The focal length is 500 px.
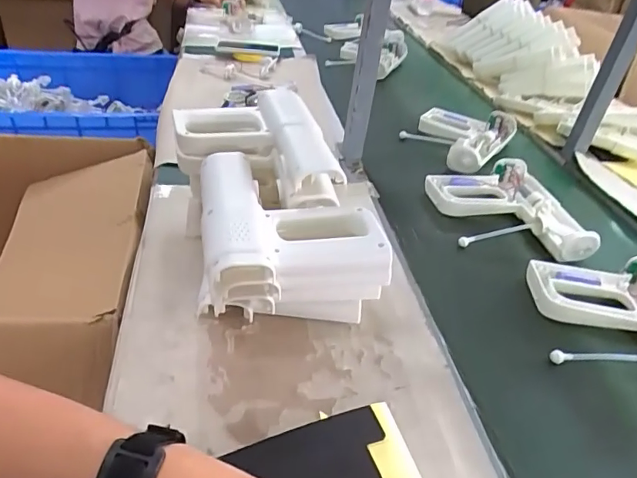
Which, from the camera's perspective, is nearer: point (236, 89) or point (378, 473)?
point (378, 473)

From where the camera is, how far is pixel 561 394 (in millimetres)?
579

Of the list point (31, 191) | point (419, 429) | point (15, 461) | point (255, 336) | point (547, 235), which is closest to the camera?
point (15, 461)

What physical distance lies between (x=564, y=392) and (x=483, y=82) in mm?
982

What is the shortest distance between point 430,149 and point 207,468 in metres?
0.834

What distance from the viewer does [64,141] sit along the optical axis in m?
0.878

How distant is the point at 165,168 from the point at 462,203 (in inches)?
18.44

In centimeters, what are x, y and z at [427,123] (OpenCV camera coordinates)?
(22.7, -24.2, 106.4)

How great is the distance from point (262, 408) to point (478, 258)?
39.4 centimetres

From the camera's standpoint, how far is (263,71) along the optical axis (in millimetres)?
1197

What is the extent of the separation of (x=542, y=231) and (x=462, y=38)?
3.071 feet

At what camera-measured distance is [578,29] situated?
48.79 inches

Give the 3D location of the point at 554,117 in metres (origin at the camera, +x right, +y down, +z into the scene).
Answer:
(0.495, -0.255, 1.078)

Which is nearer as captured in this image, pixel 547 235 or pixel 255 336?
pixel 255 336

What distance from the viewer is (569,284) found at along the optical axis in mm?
647

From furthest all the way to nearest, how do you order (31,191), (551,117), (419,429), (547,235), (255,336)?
(551,117), (31,191), (547,235), (255,336), (419,429)

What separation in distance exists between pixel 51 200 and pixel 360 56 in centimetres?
56.5

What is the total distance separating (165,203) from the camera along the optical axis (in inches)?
27.79

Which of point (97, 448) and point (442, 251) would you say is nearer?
point (97, 448)

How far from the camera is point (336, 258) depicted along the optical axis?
49.3 cm

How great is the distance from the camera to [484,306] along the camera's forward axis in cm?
68.2

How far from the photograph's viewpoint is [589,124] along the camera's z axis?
93.7 cm

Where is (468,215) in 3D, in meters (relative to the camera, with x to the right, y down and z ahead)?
(0.230, -0.036, 0.780)
